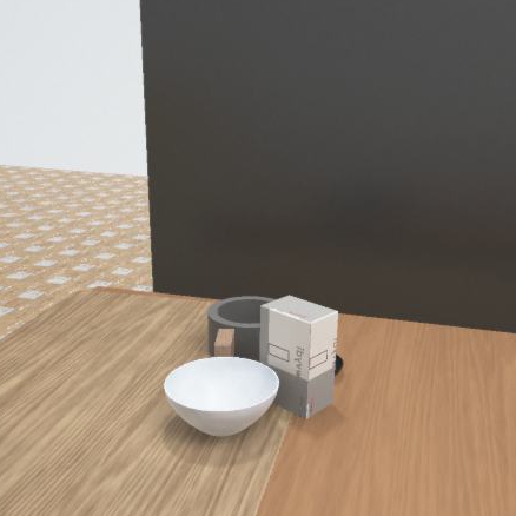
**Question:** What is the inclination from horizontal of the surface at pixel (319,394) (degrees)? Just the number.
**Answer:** 90

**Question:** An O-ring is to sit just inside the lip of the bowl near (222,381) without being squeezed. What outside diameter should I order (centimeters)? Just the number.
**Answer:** 10.0

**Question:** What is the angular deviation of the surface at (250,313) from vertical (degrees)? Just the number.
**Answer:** 0

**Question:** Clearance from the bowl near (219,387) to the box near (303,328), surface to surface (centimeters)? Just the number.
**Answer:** 0.7

